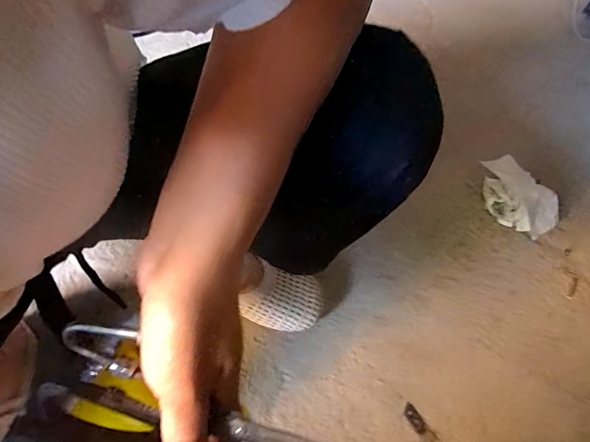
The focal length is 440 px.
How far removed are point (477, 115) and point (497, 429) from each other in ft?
1.874

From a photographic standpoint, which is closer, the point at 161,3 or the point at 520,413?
the point at 161,3

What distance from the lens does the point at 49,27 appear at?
0.120 m

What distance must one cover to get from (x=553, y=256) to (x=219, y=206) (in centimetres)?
69.5

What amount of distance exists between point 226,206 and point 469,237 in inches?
23.84

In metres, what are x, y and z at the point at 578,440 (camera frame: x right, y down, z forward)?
(0.372, 0.288, 0.573)

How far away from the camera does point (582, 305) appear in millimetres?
684

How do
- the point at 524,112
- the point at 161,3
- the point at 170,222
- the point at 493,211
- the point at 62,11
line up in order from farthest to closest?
1. the point at 524,112
2. the point at 493,211
3. the point at 170,222
4. the point at 161,3
5. the point at 62,11

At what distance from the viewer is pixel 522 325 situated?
0.654 meters

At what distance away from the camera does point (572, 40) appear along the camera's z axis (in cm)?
107.0

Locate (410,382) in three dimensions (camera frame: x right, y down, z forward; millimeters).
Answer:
(157, 220, 592)

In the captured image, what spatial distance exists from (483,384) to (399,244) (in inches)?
9.17

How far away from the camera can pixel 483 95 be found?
0.896m

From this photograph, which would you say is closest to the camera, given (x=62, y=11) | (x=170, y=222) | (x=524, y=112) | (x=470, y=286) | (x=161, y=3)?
(x=62, y=11)

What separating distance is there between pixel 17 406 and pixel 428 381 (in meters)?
0.508

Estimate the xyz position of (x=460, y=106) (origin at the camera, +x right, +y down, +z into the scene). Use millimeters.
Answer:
(327, -226, 861)

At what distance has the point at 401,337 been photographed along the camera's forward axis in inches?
24.68

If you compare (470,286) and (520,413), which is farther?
(470,286)

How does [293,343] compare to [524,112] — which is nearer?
[293,343]

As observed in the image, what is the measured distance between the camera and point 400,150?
33.7 centimetres

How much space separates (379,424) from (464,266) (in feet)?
0.930

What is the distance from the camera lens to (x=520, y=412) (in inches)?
23.20

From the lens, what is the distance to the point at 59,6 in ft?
0.389
